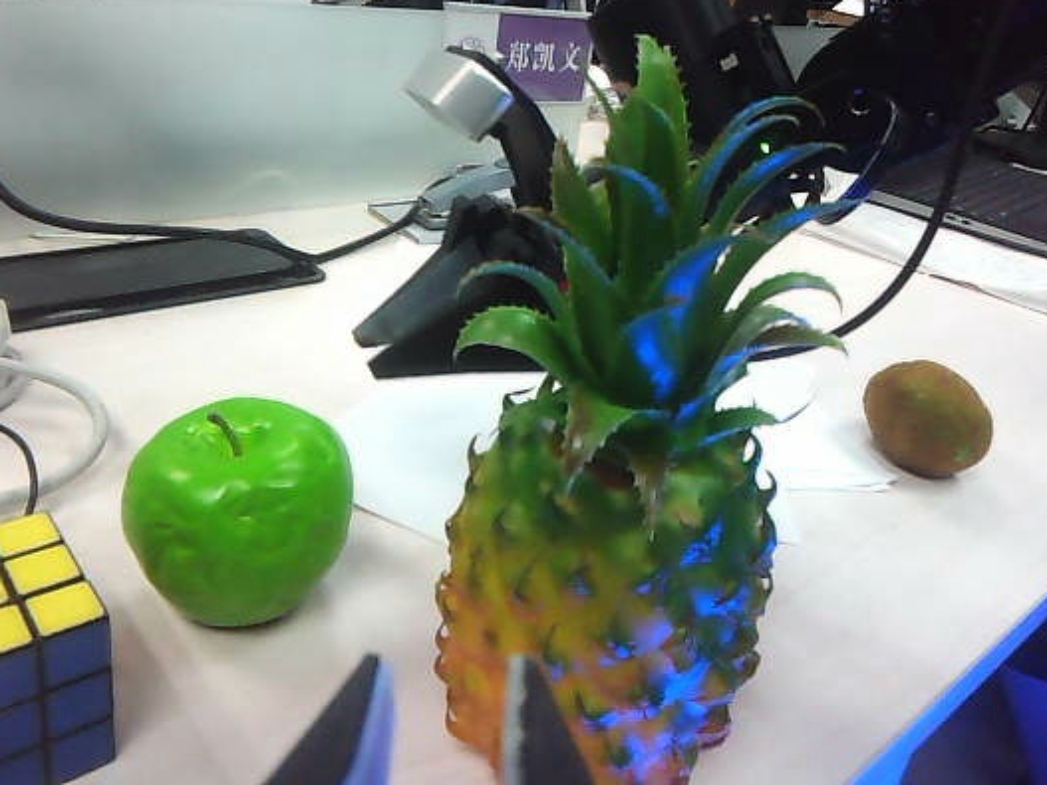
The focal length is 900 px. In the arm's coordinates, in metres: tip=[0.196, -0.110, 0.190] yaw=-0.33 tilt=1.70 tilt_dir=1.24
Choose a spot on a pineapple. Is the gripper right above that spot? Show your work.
Pineapple: pixel (612, 595)
Spot straight below the gripper: below the image
Error right in the image ≈ 0.035 m
Error up in the image ≈ 0.121 m
Image right, in the arm's axes = (cos(yaw), sin(yaw)) = (cos(-0.33), sin(-0.33)) = (0.946, -0.324)
Image up, in the arm's axes = (-sin(yaw), cos(yaw)) = (0.324, 0.946)
Move = error right × image right + error up × image up = 0.035 × (0.946, -0.324) + 0.121 × (0.324, 0.946) = (0.072, 0.103) m
Target = tip + move = (0.196, -0.110) + (0.072, 0.103) = (0.268, -0.007) m
Length of the move = √(0.072² + 0.103²) = 0.126 m
Lined up (within 0.02 m)? 0.126 ≥ 0.02, so no
